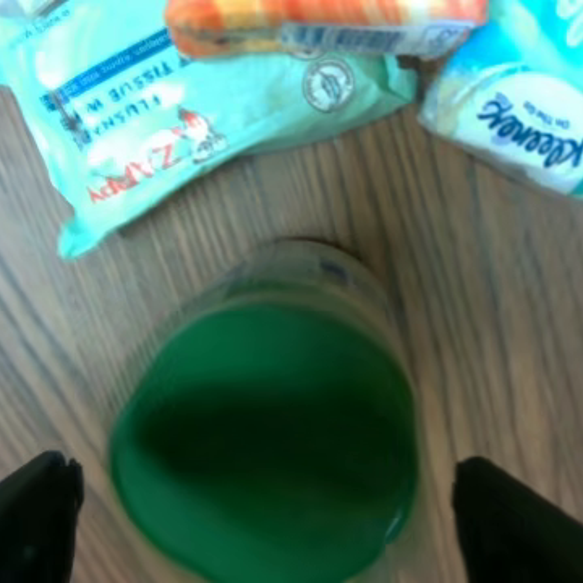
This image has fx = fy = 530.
A curtain drawn across the picture starting from the right side would cover which first, the green lid at column 266, row 467 or the Kleenex pack at column 546, row 94?
a. the green lid
b. the Kleenex pack
b
Is it true that the Kleenex pack at column 546, row 94 is anywhere but the right half of the image?
a. yes
b. no
b
